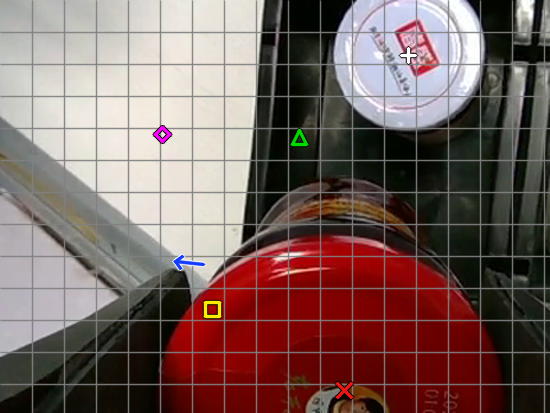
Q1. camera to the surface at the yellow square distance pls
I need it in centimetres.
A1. 11.4 cm

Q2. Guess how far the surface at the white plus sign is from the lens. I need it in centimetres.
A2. 25.5 cm

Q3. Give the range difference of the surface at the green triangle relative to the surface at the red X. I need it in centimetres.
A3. 22.0 cm

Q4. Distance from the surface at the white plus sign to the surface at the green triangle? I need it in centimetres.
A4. 9.0 cm

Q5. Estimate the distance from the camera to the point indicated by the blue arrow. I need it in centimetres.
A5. 40.1 cm

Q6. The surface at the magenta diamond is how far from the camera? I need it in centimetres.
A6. 40.3 cm

